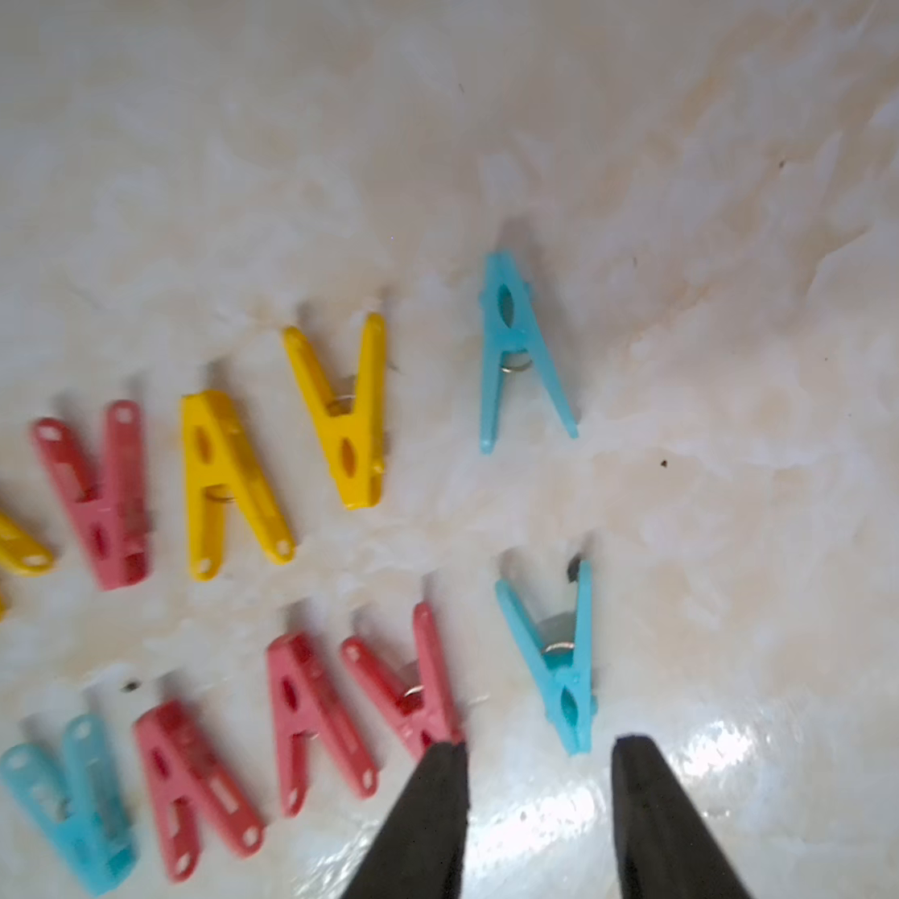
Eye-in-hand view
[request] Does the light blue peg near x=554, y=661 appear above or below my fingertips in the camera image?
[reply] above
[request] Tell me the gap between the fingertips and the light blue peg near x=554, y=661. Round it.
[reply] 3 inches
